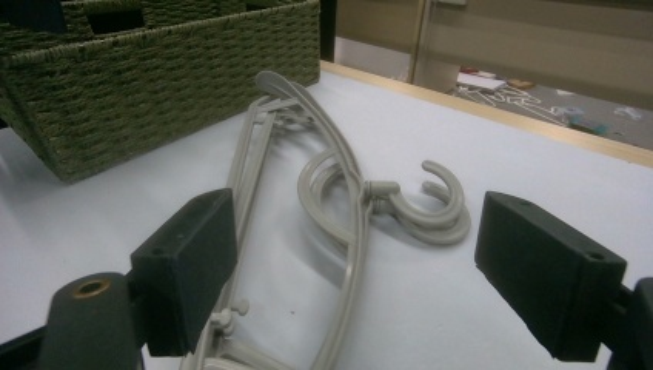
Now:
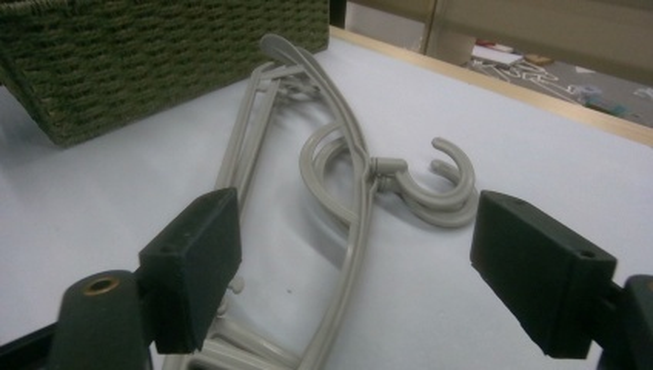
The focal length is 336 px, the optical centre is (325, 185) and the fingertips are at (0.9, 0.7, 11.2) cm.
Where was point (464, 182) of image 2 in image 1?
[454, 201]
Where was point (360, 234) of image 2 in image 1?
[359, 254]
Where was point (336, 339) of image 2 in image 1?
[340, 354]
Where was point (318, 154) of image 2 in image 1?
[314, 180]
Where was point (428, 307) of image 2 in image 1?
[427, 322]
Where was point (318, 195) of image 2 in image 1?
[316, 217]
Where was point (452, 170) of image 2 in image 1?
[442, 190]
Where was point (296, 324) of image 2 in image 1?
[300, 343]
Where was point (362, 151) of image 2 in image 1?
[356, 176]
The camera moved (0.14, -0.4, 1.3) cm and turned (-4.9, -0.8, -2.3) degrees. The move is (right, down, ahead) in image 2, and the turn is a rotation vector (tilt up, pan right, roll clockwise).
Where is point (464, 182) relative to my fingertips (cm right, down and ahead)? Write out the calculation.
Same point in image 1: (454, 201)
Lens distortion: small
With the camera's turn undone = (454, 201) rotated by (4.9, 0.8, 2.3) degrees = (459, 178)
Shift in x = 459 - 464 = -5 px, too small to triangulate
Depth by eye: about 26.6 cm
Right of the camera = (x - centre x) * depth / focal length = (464 - 325) * 26.6 / 336 = 11.0 cm
Down from the camera = (y - centre y) * depth / focal length = (182 - 185) * 26.6 / 336 = -0.2 cm
Offset = (right, down, depth) - fingertips = (11.0, -0.2, 26.6) - (0.9, 0.7, 11.2) = (10.1, -0.9, 15.4) cm
Between the fingers? no
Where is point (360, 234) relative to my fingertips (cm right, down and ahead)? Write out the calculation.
Same point in image 1: (359, 254)
Lens distortion: small
With the camera's turn undone = (359, 254) rotated by (4.9, 0.8, 2.3) degrees = (361, 226)
Shift in y = 226 - 234 = -8 px, too small to triangulate
Depth by eye: about 23.3 cm
Right of the camera = (x - centre x) * depth / focal length = (360 - 325) * 23.3 / 336 = 2.4 cm
Down from the camera = (y - centre y) * depth / focal length = (234 - 185) * 23.3 / 336 = 3.4 cm
Offset = (right, down, depth) - fingertips = (2.4, 3.4, 23.3) - (0.9, 0.7, 11.2) = (1.5, 2.7, 12.1) cm
Between the fingers? no
